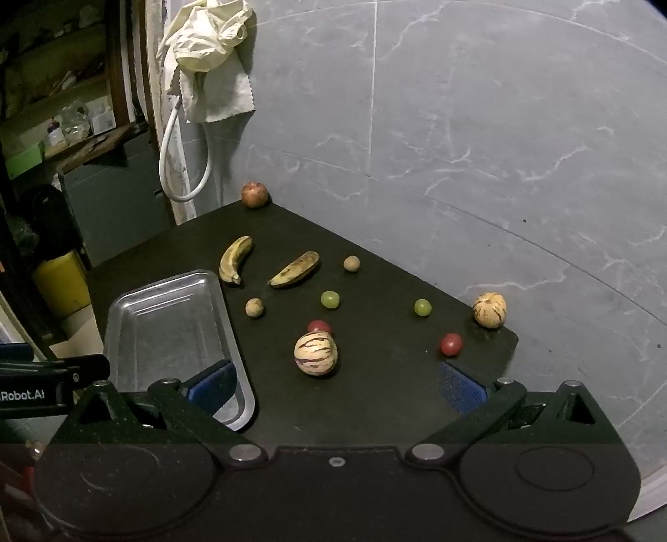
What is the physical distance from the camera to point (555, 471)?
0.041 m

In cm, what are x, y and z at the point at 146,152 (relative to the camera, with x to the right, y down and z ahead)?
(-79.1, -55.2, 102.5)

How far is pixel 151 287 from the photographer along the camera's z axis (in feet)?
1.541

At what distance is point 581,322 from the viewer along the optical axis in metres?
0.340

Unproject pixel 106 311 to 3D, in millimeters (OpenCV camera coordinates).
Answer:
(-410, 45, 440)

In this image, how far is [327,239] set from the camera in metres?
0.615

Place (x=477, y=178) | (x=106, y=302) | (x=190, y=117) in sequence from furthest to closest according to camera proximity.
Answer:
(x=190, y=117) > (x=106, y=302) > (x=477, y=178)

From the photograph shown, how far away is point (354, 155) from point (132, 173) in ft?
3.392

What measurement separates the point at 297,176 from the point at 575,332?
0.599 m

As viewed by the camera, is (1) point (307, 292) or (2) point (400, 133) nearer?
(2) point (400, 133)

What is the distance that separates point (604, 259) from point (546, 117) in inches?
7.40

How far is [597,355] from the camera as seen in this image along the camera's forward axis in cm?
33.4

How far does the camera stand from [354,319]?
44.9 cm

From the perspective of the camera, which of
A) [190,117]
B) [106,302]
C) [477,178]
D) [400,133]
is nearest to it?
[477,178]

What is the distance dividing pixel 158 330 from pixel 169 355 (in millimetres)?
59

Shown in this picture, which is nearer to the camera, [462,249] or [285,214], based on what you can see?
[462,249]

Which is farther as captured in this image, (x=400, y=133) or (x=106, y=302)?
(x=106, y=302)

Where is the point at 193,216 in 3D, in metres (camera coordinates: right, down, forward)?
(-0.486, -0.232, 0.947)

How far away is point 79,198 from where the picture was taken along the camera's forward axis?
2.830 ft

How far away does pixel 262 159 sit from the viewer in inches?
27.39

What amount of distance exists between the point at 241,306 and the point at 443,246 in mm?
328

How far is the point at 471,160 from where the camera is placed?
1.203 feet

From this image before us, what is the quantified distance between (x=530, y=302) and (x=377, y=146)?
1.110 feet
